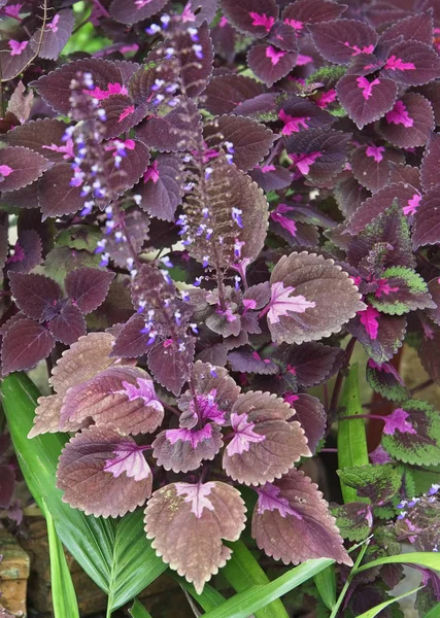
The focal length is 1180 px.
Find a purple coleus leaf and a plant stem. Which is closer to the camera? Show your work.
Purple coleus leaf: pixel (198, 526), depth: about 85.7 cm
Plant stem: pixel (348, 581), depth: about 94.9 cm
Comparison: 85.7 < 94.9
Closer to the camera: purple coleus leaf
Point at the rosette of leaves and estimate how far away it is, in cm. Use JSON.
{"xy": [182, 451], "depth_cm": 88.5}
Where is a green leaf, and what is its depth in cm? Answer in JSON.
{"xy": [351, 433], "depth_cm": 106.6}
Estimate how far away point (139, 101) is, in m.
1.005
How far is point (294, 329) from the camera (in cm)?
90.9
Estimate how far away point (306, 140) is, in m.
1.057
